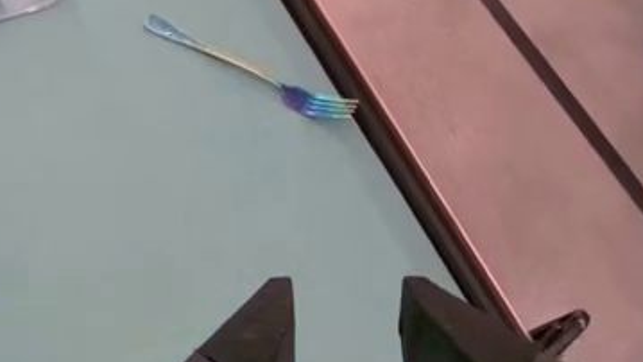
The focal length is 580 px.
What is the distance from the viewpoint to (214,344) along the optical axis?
0.251ft

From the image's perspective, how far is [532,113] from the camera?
1792 mm

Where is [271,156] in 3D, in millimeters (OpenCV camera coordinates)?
(-43, -20, 492)

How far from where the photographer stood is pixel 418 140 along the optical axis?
162.5 cm

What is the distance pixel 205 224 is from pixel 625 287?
57.87 inches

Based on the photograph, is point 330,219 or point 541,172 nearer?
point 330,219

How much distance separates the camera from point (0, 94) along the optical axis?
0.452 metres

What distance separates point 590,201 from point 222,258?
150.2cm

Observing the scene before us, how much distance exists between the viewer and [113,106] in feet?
1.555

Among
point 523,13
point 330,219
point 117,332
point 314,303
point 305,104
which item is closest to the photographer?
point 117,332

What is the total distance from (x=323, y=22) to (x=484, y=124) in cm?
124.7

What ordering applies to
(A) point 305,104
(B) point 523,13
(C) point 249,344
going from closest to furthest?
(C) point 249,344, (A) point 305,104, (B) point 523,13

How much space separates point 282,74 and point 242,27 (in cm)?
6.1

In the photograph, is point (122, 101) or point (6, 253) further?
point (122, 101)

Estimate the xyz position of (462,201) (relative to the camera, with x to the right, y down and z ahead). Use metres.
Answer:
(0.371, 0.057, 1.567)

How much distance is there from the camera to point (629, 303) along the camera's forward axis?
1563 millimetres

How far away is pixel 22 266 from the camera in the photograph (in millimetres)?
395

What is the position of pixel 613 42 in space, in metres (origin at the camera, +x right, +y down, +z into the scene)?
(0.980, -0.465, 2.049)

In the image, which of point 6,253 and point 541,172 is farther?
point 541,172

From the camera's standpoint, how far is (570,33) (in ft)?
6.604

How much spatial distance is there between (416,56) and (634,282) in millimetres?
871

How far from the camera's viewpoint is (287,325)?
0.087 metres

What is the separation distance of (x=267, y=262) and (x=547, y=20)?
1850mm
